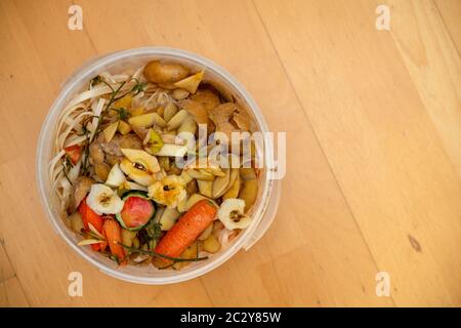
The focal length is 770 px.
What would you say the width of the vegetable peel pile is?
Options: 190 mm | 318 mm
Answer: 190 mm
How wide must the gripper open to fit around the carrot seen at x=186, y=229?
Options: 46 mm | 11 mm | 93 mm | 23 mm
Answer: 23 mm
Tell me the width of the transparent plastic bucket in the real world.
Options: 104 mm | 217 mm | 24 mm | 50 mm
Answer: 217 mm
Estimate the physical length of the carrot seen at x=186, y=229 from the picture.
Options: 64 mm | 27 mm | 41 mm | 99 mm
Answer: 64 mm
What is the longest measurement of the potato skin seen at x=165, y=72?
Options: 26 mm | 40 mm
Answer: 40 mm
